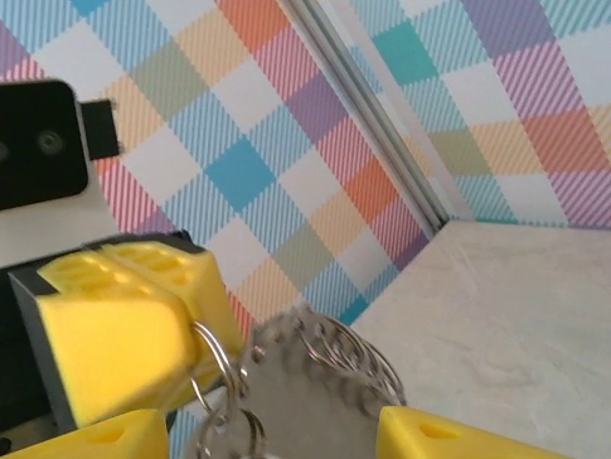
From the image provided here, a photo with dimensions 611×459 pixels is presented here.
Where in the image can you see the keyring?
(331, 365)

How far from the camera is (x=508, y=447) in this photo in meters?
0.075

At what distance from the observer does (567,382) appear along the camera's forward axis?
1.689 feet

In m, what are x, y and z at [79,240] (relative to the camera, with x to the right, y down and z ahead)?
(-0.084, 0.004, 0.177)

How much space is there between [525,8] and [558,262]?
312 millimetres

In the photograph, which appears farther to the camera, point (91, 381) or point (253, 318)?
point (253, 318)

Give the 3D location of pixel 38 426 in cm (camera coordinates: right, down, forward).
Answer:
(-9.2, 6.8, 16.0)

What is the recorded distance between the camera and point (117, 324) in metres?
0.111

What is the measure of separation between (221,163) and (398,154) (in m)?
0.318

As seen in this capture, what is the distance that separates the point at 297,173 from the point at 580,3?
0.436m

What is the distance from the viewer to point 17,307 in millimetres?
155

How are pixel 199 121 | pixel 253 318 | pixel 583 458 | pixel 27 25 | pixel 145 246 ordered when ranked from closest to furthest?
1. pixel 145 246
2. pixel 583 458
3. pixel 27 25
4. pixel 199 121
5. pixel 253 318

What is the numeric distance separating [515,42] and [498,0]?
0.052 m

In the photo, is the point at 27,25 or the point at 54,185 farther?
the point at 27,25

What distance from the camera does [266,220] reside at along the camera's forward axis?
2.620 feet

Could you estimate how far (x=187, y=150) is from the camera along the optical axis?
2.401 ft

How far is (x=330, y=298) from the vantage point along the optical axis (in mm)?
867

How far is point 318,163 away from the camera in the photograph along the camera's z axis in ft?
2.748
